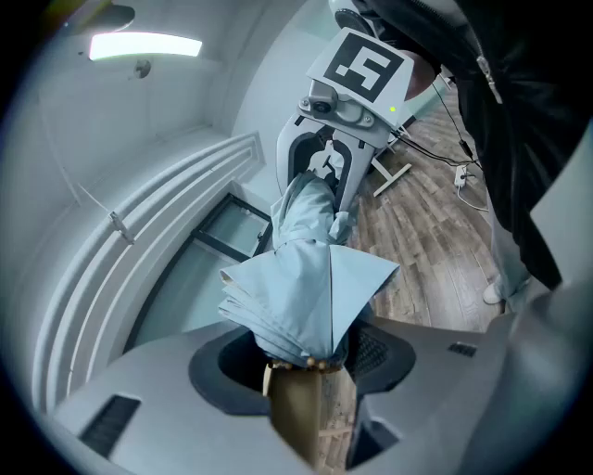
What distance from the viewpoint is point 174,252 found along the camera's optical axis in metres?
1.239

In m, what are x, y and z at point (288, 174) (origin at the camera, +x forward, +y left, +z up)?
(0.158, 0.012, 0.077)

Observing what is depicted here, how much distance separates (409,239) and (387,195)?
2.266ft

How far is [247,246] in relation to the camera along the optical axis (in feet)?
6.153

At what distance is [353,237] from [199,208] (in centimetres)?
187.7

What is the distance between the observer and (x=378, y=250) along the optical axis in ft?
3.979

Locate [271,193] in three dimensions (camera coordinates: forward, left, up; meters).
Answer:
(2.164, 0.440, 0.734)

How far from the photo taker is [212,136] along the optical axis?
1.987 metres

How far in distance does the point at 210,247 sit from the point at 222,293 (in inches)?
22.93

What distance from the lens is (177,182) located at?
1042mm

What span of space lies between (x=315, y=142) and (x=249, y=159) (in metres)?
2.808

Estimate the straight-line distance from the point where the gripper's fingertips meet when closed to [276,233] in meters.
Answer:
0.088

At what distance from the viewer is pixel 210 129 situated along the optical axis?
205.0 cm

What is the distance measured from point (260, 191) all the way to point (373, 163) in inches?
62.91

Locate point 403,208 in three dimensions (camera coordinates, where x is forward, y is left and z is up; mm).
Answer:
(1142, -1015, 295)

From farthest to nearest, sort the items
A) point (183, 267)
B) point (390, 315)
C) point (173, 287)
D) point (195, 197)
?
point (195, 197) > point (183, 267) > point (173, 287) > point (390, 315)

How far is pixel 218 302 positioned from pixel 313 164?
249.2 cm

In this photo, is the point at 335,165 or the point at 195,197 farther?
the point at 195,197

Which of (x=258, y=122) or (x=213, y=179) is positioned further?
(x=258, y=122)

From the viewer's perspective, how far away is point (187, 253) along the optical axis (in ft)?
4.613

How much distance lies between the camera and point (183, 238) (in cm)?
134.1

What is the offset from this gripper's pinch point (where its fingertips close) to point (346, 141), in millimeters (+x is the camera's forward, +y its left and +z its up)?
(17, -44, 158)

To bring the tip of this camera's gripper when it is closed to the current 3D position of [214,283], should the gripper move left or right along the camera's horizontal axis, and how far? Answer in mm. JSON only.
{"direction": "left", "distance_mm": 978}

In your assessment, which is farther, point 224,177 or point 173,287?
point 224,177

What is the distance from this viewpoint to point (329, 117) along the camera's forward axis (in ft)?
0.385

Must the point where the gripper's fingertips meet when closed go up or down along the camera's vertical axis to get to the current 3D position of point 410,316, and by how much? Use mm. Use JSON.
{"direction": "down", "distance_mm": 449}

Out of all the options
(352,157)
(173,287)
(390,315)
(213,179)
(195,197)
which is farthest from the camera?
(213,179)
